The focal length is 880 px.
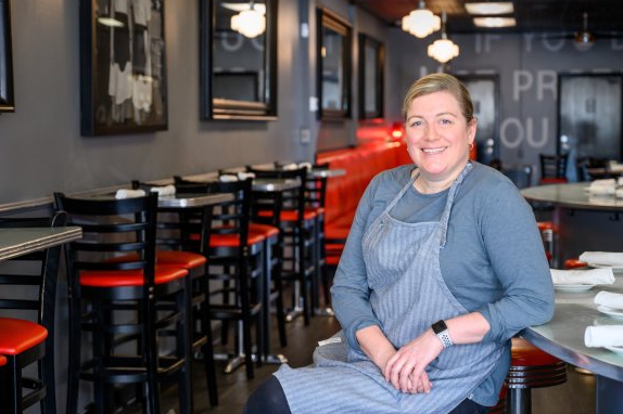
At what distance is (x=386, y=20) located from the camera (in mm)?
13716

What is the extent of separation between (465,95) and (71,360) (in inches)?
89.3

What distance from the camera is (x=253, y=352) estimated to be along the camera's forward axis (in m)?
5.70

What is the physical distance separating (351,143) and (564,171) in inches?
199

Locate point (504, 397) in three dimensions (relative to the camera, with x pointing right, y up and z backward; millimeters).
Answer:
(589, -582, -2696)

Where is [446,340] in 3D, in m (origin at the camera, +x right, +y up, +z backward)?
(0.31, -0.31, -2.05)

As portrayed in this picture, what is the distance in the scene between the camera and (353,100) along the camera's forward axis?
11.5m

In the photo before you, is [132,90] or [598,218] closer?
[132,90]

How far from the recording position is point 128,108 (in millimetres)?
4862

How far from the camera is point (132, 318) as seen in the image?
16.3ft

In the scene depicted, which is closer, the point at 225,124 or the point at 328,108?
the point at 225,124

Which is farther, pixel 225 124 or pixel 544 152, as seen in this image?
pixel 544 152

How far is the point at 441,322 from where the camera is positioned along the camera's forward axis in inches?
81.6

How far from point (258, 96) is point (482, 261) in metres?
5.43

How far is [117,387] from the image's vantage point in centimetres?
458

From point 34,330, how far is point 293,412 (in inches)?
44.7

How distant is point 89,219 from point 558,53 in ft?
42.3

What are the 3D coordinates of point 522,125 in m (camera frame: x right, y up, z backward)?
(3.77, 1.46, -15.73)

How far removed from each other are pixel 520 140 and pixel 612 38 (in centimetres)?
233

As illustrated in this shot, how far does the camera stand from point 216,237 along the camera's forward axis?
505 centimetres

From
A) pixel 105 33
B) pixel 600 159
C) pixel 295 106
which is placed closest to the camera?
pixel 105 33

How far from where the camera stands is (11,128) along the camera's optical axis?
3.80 metres

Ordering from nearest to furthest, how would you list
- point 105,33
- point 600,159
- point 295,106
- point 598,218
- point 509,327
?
point 509,327 → point 105,33 → point 598,218 → point 295,106 → point 600,159
